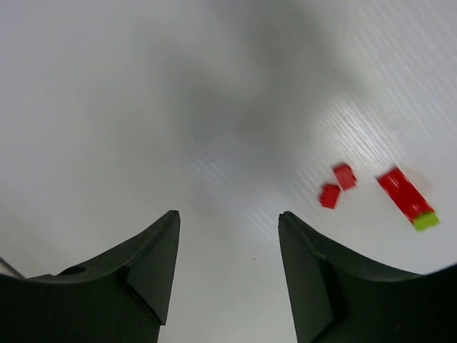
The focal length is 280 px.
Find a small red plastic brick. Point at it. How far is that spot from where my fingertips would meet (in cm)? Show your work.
Where the fingertips would meet: at (228, 216), depth ≈ 14.9 cm
Small red plastic brick: at (330, 193), depth ≈ 20.1 cm
Forward = object depth − fingertip depth = 20.1 − 14.9 = 5.2 cm
Right of the fingertips ≈ 7.2 cm
Down from the fingertips ≈ -0.9 cm
Straight-line distance = √(forward² + right² + down²) = √(5.2² + 7.2² + (-0.9)²) = 8.9 cm
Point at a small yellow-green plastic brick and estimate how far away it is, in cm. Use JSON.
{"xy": [429, 219], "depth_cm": 19.4}
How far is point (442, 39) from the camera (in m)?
0.16
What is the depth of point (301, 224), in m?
0.12
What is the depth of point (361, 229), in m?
0.21
